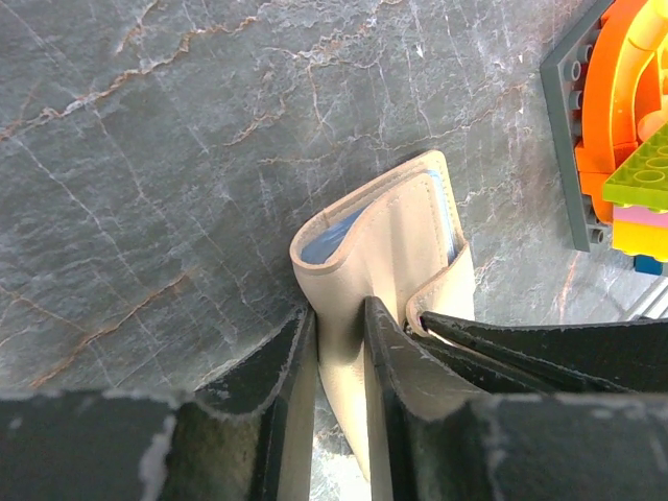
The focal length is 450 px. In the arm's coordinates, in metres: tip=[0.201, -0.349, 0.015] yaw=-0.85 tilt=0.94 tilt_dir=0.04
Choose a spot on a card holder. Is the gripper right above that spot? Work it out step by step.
Card holder: at (382, 247)
Going straight down, the gripper lands at: (320, 301)
Offset right in the image ≈ 0.013 m
Offset up in the image ≈ 0.019 m
Image right, in the arm's axes = (cos(yaw), sin(yaw)) = (cos(-0.85), sin(-0.85)) = (0.660, -0.751)
Image up, in the arm's axes = (-sin(yaw), cos(yaw)) = (0.751, 0.660)
Move = offset right · image right + offset up · image up = 0.013 · (0.660, -0.751) + 0.019 · (0.751, 0.660) = (0.023, 0.003) m
Target = tip + move = (0.201, -0.349) + (0.023, 0.003) = (0.224, -0.346) m
Distance to move = √(0.023² + 0.003²) = 0.023 m
Lined up (within 0.02 m)? 0.023 ≥ 0.02, so no
